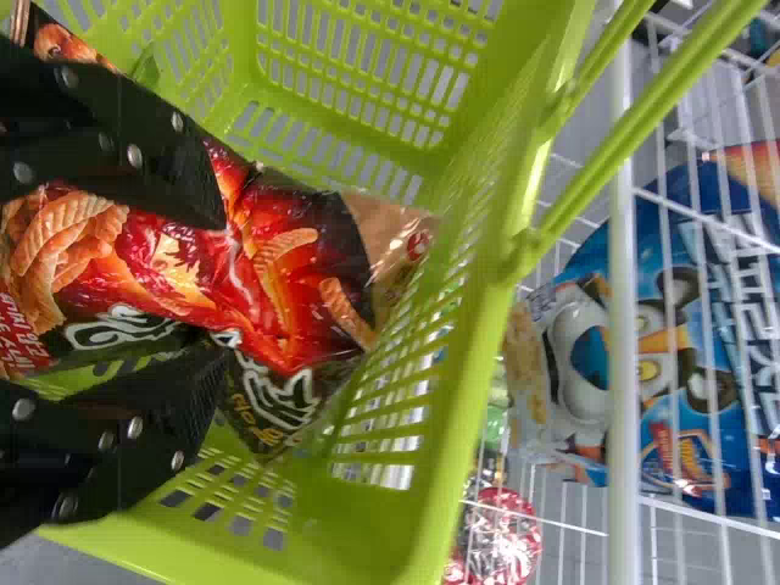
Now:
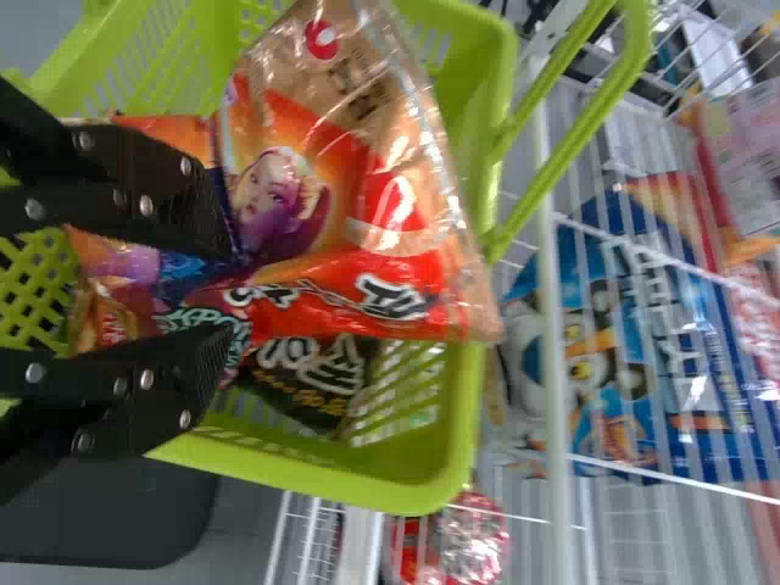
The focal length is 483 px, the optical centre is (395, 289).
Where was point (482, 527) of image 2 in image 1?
[512, 526]
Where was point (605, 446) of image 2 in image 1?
[668, 463]
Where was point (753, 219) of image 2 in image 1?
out of view
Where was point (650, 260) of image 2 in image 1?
[744, 246]
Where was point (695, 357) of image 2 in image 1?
out of view
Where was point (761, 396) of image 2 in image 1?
out of view
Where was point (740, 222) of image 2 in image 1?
out of view
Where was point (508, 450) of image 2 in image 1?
[547, 450]
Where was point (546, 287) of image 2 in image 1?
[620, 276]
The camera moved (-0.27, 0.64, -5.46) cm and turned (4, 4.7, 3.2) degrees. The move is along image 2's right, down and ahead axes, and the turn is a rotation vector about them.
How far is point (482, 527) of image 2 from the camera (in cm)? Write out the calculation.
Match in image 1: (512, 526)
Lens distortion: small
Corrected for the turn = (512, 526) rotated by (-4, -4.7, -3.2) degrees = (488, 559)
Disparity in y = 559 - 527 = 32 px
Pixels from centre = 559 - 289 = 270 px
Depth = (focal length * move down - pixels from centre * move ahead) / disparity = (483 * 0.64 - 270 * (-5.46)) / 32 = (309.12 - (-1474.2)) / 32 = 1783.32 / 32 = 55.7 cm
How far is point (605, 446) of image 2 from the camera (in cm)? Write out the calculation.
Match in image 1: (668, 463)
Lens distortion: small
Corrected for the turn = (668, 463) rotated by (-4, -4.7, -3.2) degrees = (634, 479)
Disparity in y = 479 - 446 = 33 px
Pixels from centre = 479 - 289 = 190 px
Depth = (focal length * move down - pixels from centre * move ahead) / disparity = (483 * 0.64 - 190 * (-5.46)) / 33 = (309.12 - (-1037.4)) / 33 = 1346.52 / 33 = 40.8 cm
